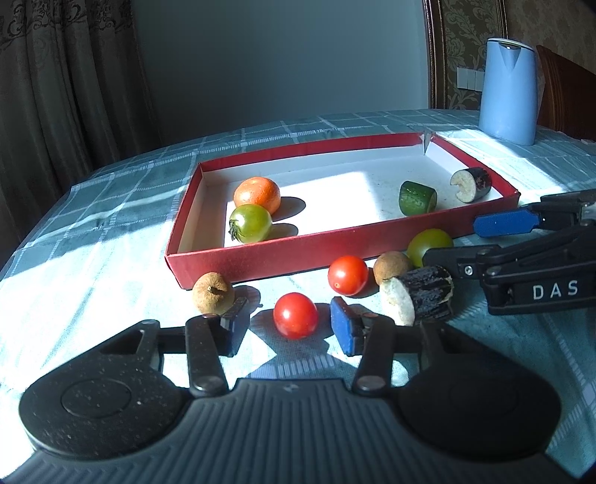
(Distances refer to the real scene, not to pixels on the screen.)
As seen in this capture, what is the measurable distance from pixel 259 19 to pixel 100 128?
73.7 centimetres

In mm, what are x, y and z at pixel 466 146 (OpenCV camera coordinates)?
(298, -151, 385)

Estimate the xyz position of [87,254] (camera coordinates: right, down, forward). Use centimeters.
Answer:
(-22.5, 2.0, 24.8)

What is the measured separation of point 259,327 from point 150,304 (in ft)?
0.290

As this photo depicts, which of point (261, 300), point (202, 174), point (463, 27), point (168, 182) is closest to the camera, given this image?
point (261, 300)

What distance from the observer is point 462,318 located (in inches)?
5.56

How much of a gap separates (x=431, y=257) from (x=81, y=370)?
17.1 centimetres

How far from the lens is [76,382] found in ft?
0.155

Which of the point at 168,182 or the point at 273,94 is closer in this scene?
the point at 168,182

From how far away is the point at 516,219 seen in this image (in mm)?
143

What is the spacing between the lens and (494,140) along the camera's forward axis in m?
0.417

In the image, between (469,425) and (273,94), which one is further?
(273,94)

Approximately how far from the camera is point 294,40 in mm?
906

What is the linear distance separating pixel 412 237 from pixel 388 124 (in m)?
0.407

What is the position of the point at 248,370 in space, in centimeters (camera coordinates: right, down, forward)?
(-2.3, 7.3, 13.7)

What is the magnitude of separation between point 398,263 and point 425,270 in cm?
3.0

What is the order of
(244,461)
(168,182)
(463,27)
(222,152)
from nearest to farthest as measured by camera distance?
(244,461) < (168,182) < (222,152) < (463,27)

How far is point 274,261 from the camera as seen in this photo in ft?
0.616

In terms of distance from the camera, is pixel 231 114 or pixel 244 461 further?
pixel 231 114

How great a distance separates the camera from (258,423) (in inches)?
1.85

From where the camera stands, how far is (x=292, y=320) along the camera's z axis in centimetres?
14.3

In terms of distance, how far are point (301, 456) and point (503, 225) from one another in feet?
0.633

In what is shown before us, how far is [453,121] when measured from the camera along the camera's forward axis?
541mm
